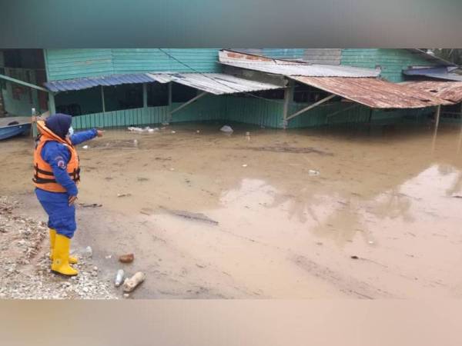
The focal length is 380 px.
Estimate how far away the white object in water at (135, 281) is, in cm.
391.8
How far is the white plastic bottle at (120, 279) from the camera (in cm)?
396.9
